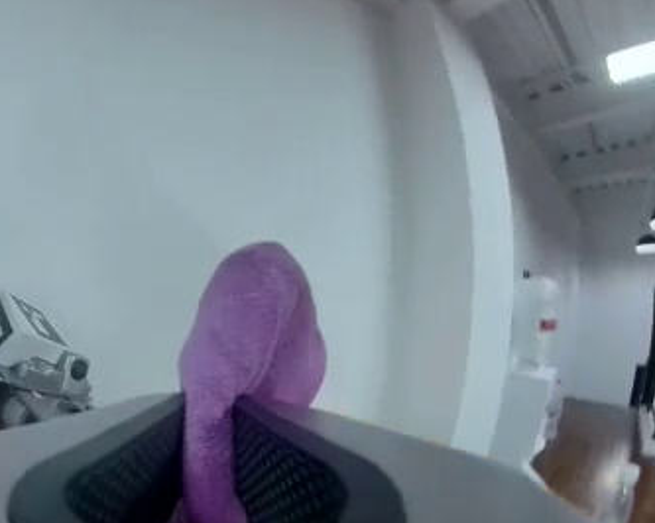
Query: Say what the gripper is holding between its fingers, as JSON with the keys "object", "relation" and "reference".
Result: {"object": "purple cloth", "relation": "between", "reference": "gripper fingers"}
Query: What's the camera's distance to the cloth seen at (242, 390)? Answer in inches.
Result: 3.8
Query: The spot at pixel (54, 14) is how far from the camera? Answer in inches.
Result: 15.7
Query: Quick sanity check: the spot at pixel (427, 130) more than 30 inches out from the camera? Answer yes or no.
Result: Yes
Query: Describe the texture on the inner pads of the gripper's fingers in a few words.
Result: dark, grid-like textured surface
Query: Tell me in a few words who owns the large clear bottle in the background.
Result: Can't tell from the photo
